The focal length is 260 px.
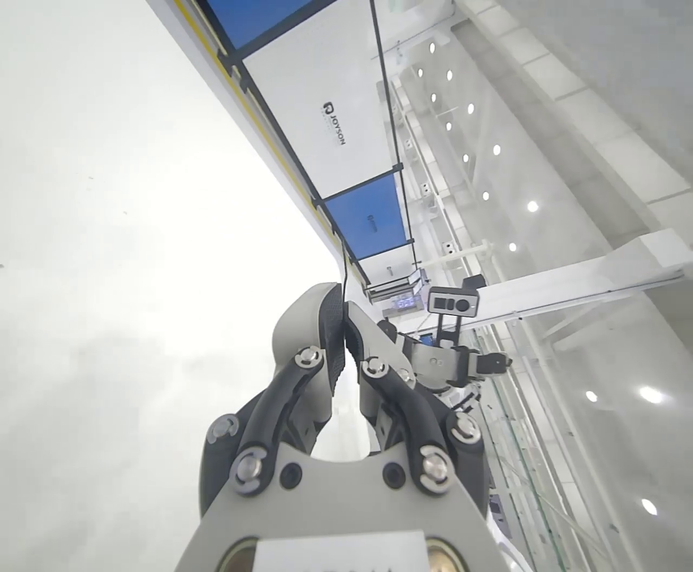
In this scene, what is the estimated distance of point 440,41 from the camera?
4322mm

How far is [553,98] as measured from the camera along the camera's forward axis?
3.18m

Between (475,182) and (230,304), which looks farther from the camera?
(475,182)

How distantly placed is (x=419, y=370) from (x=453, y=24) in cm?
666.8

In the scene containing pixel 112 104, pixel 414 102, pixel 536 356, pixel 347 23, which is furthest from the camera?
pixel 414 102

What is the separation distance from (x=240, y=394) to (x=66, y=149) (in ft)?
0.81

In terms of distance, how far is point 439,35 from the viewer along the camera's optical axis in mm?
4223

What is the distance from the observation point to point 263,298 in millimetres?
361

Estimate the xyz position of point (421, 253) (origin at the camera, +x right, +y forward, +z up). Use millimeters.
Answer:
(1524, 4764, 969)

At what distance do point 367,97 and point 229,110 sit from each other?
3.655ft

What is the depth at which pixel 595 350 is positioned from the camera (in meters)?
3.38

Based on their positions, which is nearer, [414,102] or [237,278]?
[237,278]

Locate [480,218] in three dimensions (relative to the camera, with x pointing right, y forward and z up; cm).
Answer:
(269.3, 478.7, 166.3)

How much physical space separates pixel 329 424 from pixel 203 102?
21.69 inches

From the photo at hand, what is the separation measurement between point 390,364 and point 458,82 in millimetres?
6635

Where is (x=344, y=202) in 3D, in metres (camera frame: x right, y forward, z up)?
(0.005, 2.905, 1.197)

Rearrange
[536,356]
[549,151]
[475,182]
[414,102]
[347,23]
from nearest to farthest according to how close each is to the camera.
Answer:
[347,23], [549,151], [536,356], [475,182], [414,102]

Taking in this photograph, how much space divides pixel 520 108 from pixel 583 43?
959mm

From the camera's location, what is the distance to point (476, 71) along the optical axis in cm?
420.4

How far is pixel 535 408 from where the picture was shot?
167.78 inches

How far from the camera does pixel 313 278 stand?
57.4 cm

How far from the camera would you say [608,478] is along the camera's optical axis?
126.28 inches

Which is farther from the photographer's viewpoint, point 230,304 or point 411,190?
point 411,190
